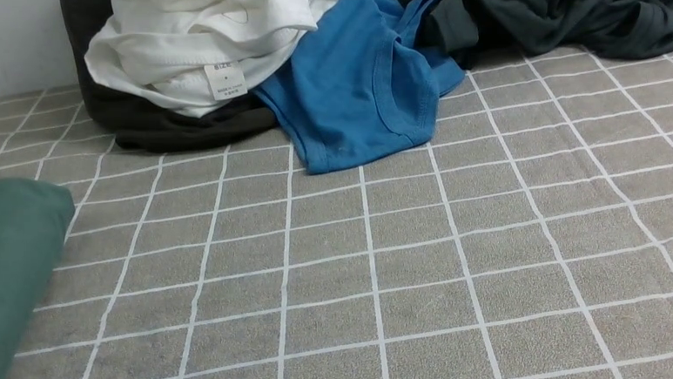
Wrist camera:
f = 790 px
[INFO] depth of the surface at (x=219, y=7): 59.9 cm.
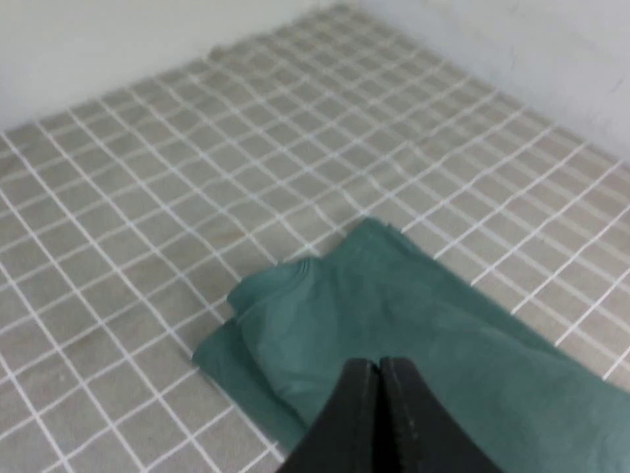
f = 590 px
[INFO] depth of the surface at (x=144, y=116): 76.0 cm.
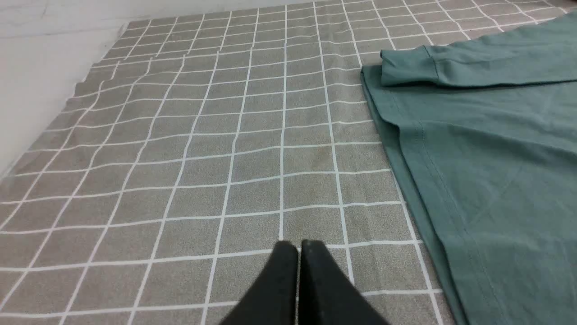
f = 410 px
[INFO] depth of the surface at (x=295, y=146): 38.6 cm.
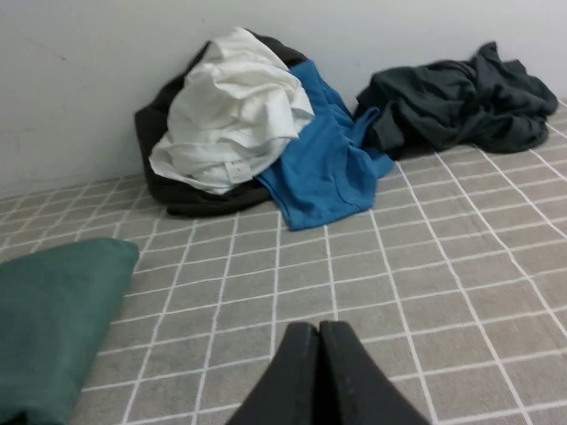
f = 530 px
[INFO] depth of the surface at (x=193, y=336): 41.6 cm.
